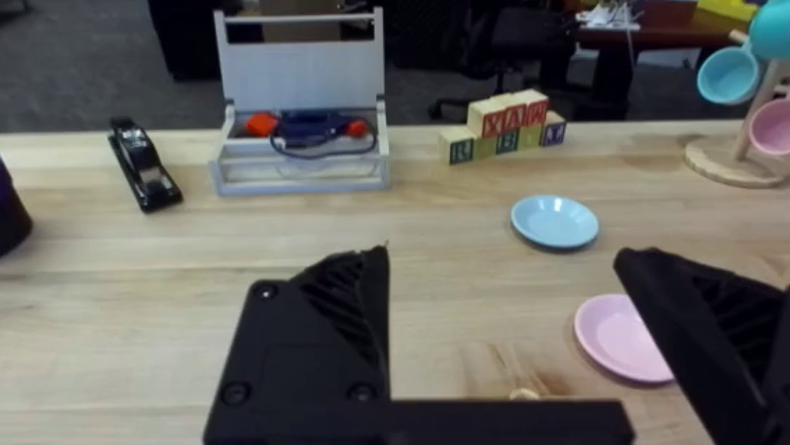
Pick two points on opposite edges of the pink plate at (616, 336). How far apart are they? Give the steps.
Actual size ≈ 7.4 cm
Edges: (591, 297), (640, 383)
Size in pixels = sqrt((640 - 591)^2 + (383 - 297)^2) = 99 px
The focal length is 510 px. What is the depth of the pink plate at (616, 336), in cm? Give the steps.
Depth = focal length * actual size / size in pixels = 510 * 7.4 / 99 = 38.1 cm
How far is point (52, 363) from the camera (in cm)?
36.2
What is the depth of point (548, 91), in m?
2.090
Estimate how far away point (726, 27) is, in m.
1.315
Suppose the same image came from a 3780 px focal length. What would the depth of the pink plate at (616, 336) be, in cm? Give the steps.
Depth = focal length * actual size / size in pixels = 3780 * 7.4 / 99 = 282.5 cm
